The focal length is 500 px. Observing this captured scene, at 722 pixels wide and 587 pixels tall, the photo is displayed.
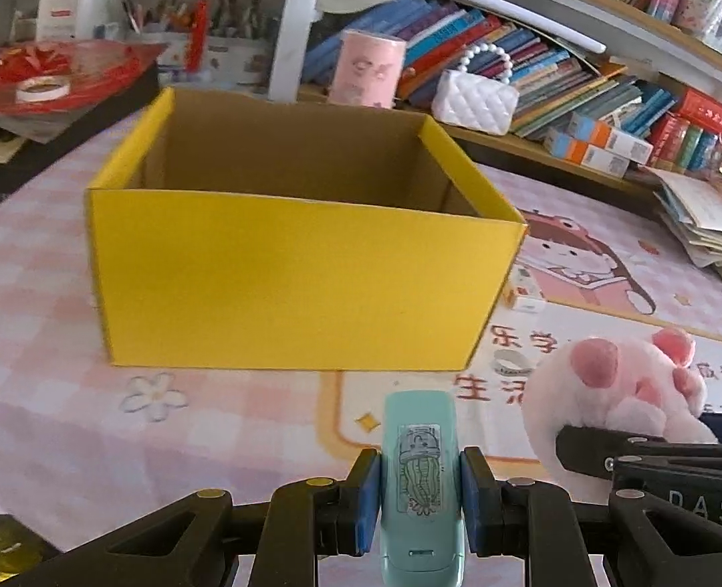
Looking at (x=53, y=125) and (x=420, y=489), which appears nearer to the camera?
(x=420, y=489)

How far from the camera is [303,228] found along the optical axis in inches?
9.83

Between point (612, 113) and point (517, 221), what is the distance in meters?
0.65

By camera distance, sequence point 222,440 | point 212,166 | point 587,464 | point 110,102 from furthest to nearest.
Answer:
1. point 110,102
2. point 212,166
3. point 222,440
4. point 587,464

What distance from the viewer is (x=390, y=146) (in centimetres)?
44.4

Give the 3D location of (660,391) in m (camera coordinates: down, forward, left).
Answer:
(0.038, 0.172, -0.120)

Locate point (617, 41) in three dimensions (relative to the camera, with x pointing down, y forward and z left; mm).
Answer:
(-502, 784, -472)

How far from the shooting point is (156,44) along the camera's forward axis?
27.83 inches

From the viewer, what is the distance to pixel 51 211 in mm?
409

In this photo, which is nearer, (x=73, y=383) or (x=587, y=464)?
(x=587, y=464)

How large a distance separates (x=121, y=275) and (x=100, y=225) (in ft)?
0.10

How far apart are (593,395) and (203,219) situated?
0.634 ft

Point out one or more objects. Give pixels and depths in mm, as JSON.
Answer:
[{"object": "mint-green stapler-like case", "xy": [421, 489], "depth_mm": 118}, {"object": "yellow box", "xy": [303, 272], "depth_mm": 266}]

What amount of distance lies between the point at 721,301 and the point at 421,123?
485 millimetres

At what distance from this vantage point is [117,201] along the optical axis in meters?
0.22

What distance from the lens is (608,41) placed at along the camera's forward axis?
0.78 meters

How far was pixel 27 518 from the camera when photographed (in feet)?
0.62

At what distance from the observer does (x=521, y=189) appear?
68.8 centimetres
